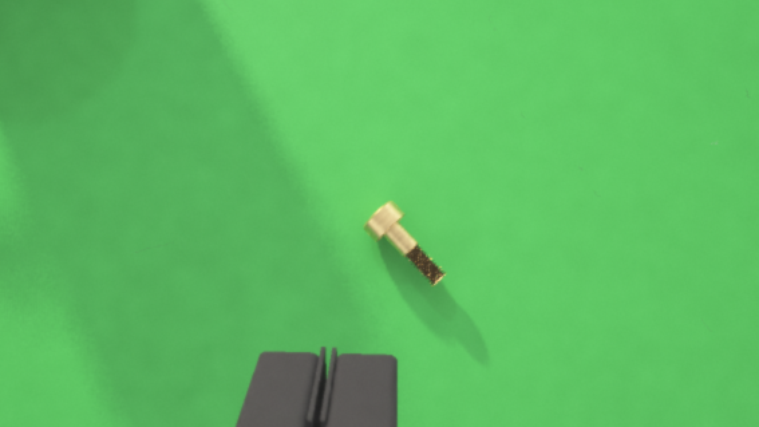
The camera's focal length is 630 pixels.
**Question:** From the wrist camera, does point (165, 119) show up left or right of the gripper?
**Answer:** Left.

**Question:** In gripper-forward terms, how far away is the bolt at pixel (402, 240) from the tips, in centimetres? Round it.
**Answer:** Around 13 centimetres.

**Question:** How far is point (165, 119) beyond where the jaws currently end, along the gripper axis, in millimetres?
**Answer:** Around 158 millimetres.

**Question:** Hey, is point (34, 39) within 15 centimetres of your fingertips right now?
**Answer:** No.

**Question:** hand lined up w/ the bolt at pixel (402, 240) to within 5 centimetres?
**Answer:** Yes.

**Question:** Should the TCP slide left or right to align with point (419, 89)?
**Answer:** Right.

